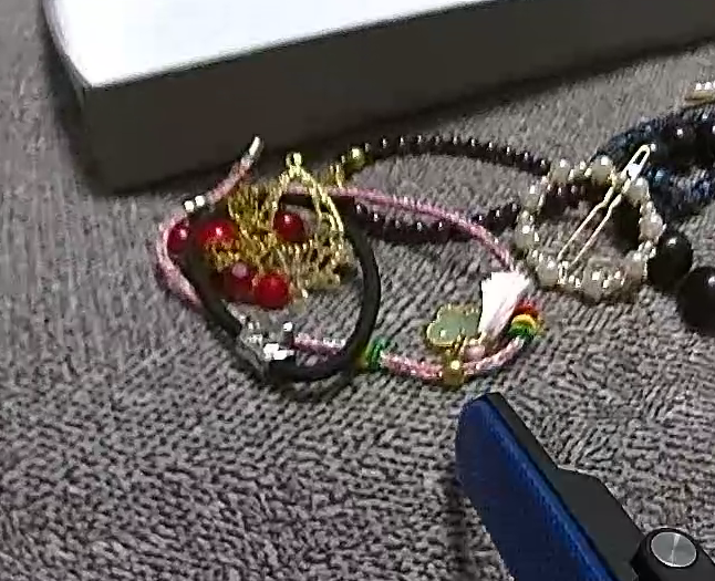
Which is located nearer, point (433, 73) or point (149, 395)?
point (149, 395)

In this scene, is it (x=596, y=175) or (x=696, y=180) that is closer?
(x=596, y=175)

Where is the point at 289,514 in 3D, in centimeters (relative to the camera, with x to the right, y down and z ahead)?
(-1.1, 4.2, 12.3)

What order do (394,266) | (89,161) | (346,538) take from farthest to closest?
(89,161)
(394,266)
(346,538)

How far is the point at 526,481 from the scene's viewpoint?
0.097 meters

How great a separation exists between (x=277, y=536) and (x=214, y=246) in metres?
0.069

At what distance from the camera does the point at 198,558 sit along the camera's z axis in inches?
4.58

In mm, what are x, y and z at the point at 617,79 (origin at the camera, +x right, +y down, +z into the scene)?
(100, -73, 233)

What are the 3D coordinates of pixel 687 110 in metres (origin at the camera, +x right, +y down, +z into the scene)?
(0.123, -0.059, 0.221)

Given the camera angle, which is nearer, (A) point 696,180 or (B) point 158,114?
(B) point 158,114

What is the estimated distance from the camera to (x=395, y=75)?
0.197 m

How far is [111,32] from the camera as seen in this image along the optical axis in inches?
10.10

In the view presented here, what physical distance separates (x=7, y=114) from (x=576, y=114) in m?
0.200

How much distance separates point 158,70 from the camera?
0.534 feet

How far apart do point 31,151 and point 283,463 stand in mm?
136

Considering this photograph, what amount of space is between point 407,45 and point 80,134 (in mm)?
109

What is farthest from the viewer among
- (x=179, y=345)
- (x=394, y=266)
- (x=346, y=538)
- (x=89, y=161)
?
(x=89, y=161)

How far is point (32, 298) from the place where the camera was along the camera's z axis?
14.9cm

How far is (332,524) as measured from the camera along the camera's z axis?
12.3cm

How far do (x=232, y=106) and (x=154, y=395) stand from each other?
8.6 cm

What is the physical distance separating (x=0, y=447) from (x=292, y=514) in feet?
0.195

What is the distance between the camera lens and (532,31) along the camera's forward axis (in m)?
0.209

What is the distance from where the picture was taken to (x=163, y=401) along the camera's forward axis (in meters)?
0.133
